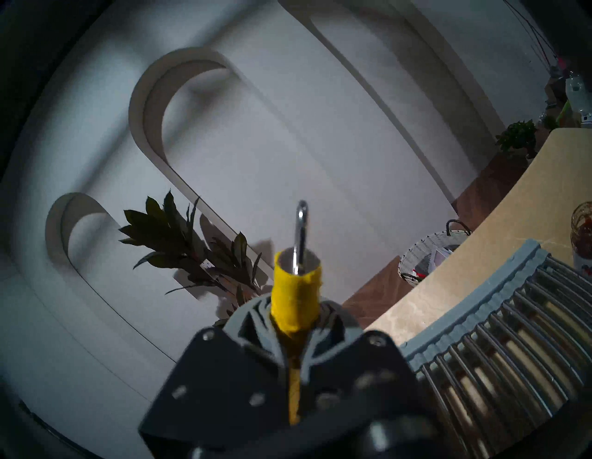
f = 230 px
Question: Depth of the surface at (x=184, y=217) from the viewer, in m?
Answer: Along the camera's viewing axis, the surface at (x=184, y=217) is 1.415 metres out.

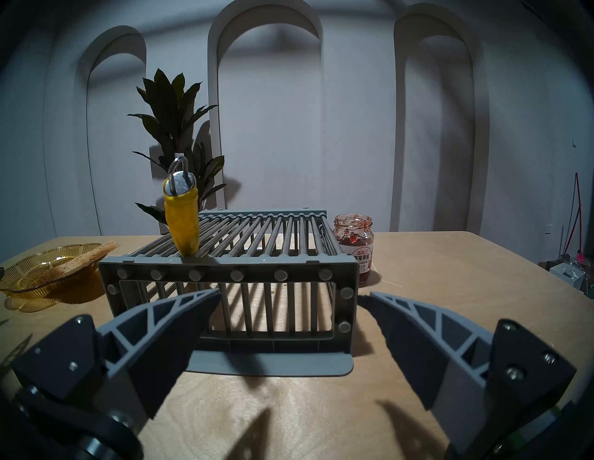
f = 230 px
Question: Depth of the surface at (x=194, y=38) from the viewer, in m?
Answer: Along the camera's viewing axis, the surface at (x=194, y=38) is 1.335 metres out.

